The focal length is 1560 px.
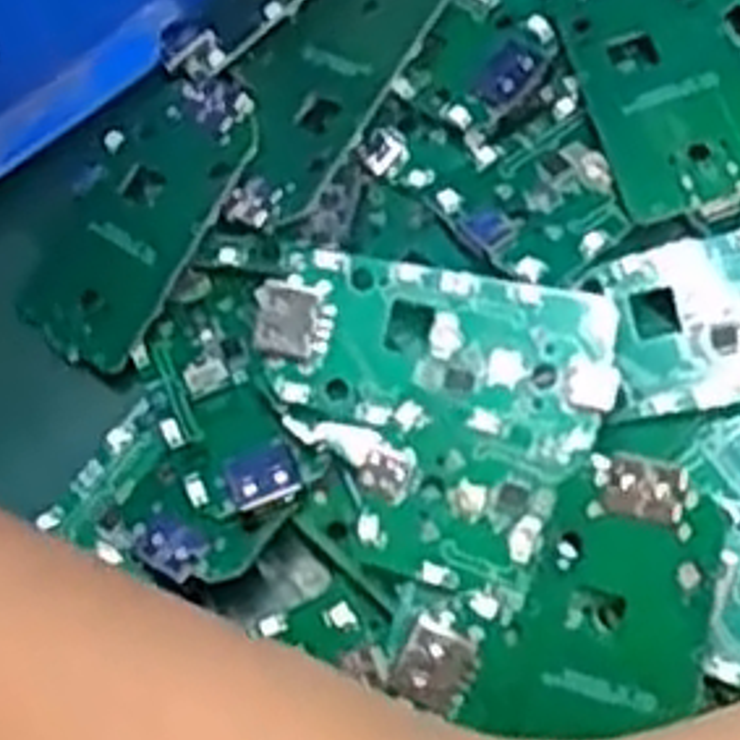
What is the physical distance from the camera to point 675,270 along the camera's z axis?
28.7cm

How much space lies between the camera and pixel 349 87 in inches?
12.27

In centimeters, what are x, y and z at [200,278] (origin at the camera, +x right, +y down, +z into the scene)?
(-3.5, -1.9, 31.9)

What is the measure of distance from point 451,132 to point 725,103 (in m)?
0.05

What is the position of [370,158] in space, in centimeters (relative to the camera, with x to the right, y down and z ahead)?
(0.0, -4.3, 31.5)

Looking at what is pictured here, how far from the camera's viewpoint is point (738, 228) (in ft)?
0.94

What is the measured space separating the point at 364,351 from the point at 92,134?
8.7 centimetres

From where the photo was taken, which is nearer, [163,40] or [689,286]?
[689,286]

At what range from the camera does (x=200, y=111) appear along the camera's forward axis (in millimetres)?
322

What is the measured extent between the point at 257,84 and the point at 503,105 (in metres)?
0.06

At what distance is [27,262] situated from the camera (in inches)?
12.95

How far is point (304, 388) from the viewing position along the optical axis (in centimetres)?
28.5

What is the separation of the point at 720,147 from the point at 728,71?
0.057ft

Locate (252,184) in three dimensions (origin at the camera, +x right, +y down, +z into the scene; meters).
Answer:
(-0.024, -0.037, 0.313)

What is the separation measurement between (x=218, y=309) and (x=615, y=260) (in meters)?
0.08

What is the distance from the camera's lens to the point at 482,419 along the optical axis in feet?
0.91

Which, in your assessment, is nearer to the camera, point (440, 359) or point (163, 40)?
point (440, 359)

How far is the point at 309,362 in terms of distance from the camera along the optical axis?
0.28 m

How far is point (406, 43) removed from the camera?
31.3 cm

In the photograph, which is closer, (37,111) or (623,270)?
(623,270)
